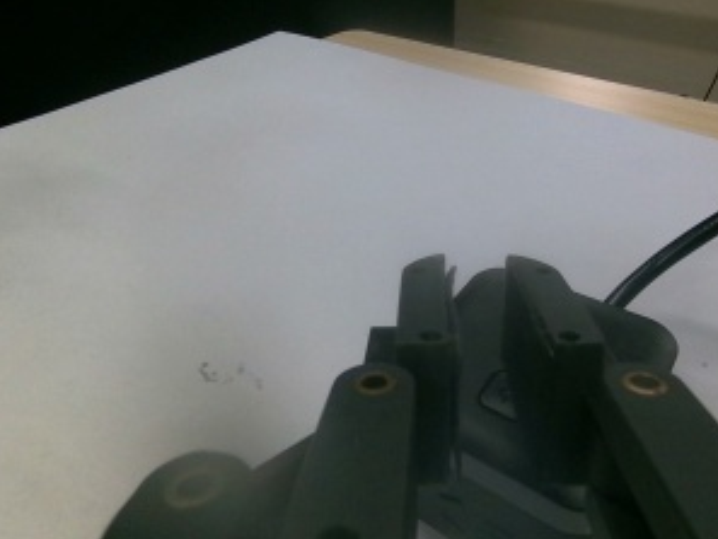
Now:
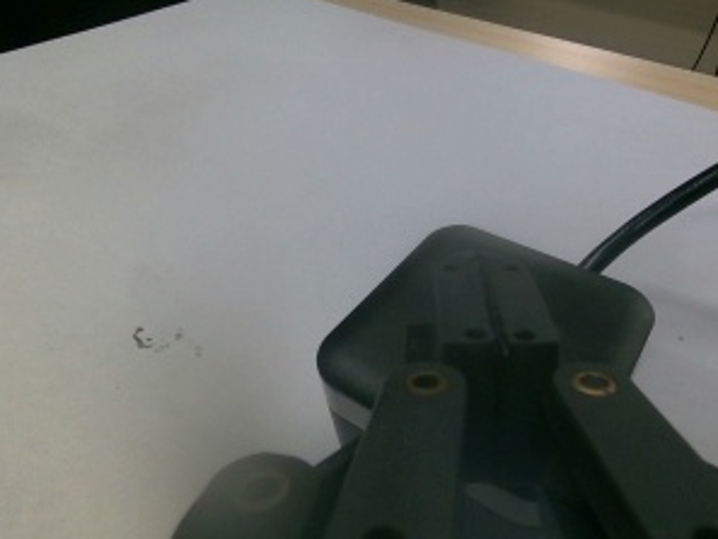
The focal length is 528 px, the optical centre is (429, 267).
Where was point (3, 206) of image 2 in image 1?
[74, 252]
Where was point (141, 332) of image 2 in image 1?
[207, 367]
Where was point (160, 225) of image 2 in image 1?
[216, 267]
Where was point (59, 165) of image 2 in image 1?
[120, 213]
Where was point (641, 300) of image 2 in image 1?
[664, 333]
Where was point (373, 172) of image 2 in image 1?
[408, 212]
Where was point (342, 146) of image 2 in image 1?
[377, 187]
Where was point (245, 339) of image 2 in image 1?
[301, 372]
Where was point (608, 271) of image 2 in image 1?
[630, 306]
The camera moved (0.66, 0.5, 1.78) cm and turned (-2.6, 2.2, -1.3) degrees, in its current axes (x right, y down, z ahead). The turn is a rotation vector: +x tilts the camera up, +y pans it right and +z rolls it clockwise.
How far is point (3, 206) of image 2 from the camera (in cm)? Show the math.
Match in image 1: (74, 252)
Lens distortion: small
With the camera's turn undone = (74, 252) rotated by (2.6, -2.2, 1.3) degrees = (43, 219)
Shift in x = 43 − 3 = 40 px
Pixels from centre = 43 − 429 = -386 px
Depth = (focal length × move right − pixels from centre × move ahead) / shift = (528 × 0.66 − (-386) × 1.78) / 40 = (348.48 − (-687.08)) / 40 = 1035.56 / 40 = 25.9 cm
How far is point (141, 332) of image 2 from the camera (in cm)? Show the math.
Match in image 1: (207, 367)
Lens distortion: small
With the camera's turn undone = (207, 367) rotated by (2.6, -2.2, 1.3) degrees = (183, 339)
Shift in x = 183 − 141 = 42 px
Pixels from centre = 183 − 429 = -246 px
Depth = (focal length × move right − pixels from centre × move ahead) / shift = (528 × 0.66 − (-246) × 1.78) / 42 = (348.48 − (-437.88)) / 42 = 786.36 / 42 = 18.7 cm
